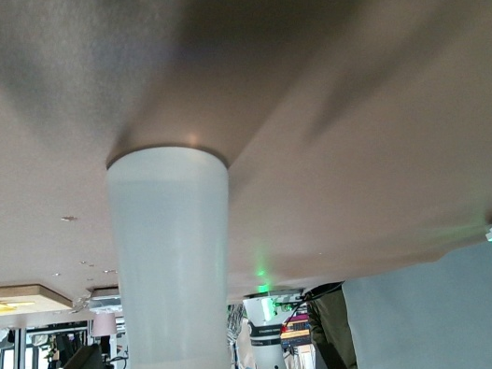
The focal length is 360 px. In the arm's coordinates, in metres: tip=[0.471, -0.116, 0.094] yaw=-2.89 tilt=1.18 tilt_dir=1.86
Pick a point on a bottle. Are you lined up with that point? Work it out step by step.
Bottle: at (170, 289)
Going straight down, the gripper lands at: (210, 347)
Offset right in the image ≈ -0.017 m
Offset up in the image ≈ 0.002 m
Image right, in the arm's axes = (cos(yaw), sin(yaw)) = (cos(-2.89), sin(-2.89)) = (-0.969, -0.249)
Image up, in the arm's axes = (-sin(yaw), cos(yaw)) = (0.249, -0.969)
Move = offset right · image right + offset up · image up = -0.017 · (-0.969, -0.249) + 0.002 · (0.249, -0.969) = (0.017, 0.002) m
New position = tip + move = (0.471, -0.116) + (0.017, 0.002) = (0.488, -0.114) m
Distance to move = √(0.017² + 0.002²) = 0.017 m
Lined up (within 0.02 m)? 0.017 < 0.02, so yes
